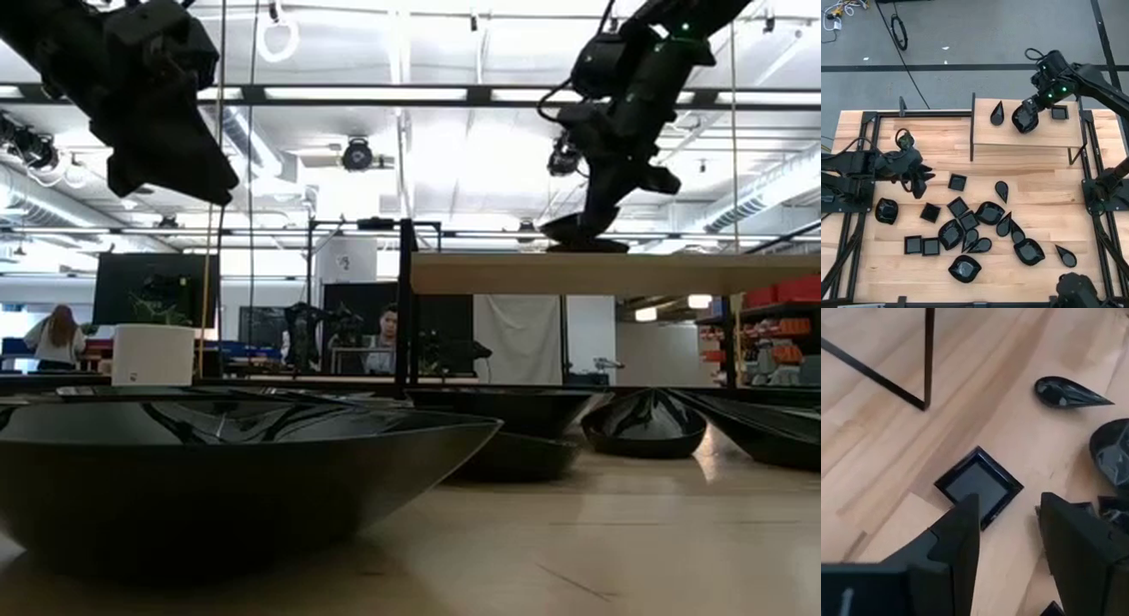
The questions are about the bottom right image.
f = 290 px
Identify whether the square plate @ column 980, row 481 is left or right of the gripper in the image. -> Left.
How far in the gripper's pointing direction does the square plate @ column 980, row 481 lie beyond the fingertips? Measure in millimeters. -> 161 millimeters.
